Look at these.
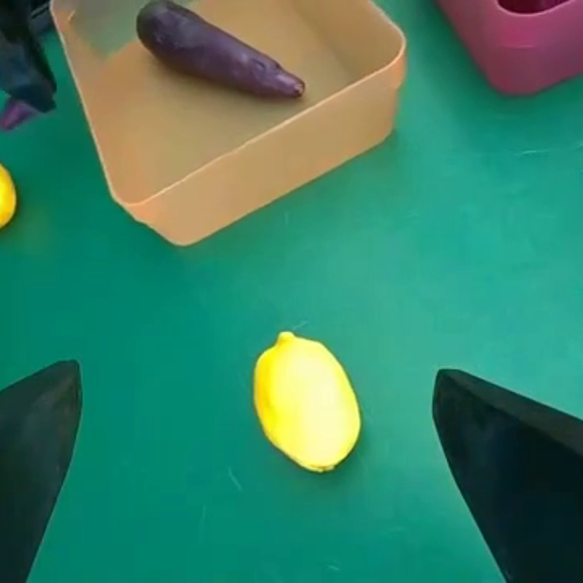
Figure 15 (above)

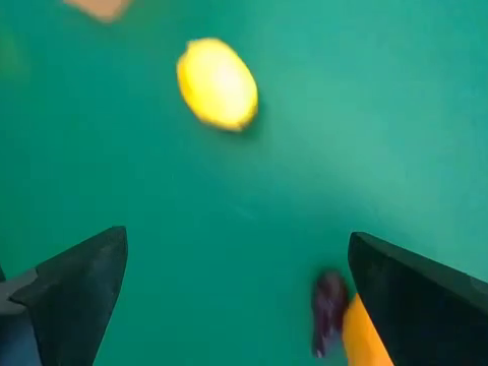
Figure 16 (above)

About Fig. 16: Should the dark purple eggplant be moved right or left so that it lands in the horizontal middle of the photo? left
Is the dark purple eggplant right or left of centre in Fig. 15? left
